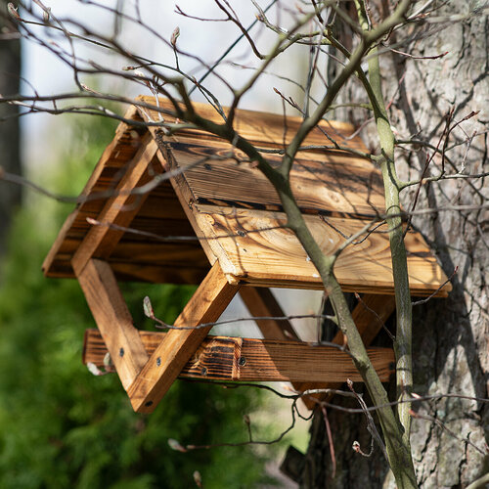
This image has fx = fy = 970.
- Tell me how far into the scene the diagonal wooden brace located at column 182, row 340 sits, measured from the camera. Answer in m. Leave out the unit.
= 0.965
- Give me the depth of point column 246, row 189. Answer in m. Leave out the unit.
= 0.994
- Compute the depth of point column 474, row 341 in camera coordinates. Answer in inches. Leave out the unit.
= 41.4
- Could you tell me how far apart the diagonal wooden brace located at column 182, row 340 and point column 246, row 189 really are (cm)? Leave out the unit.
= 16.8
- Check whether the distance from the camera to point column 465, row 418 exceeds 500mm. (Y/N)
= Y
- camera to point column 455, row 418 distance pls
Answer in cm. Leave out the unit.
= 105.6
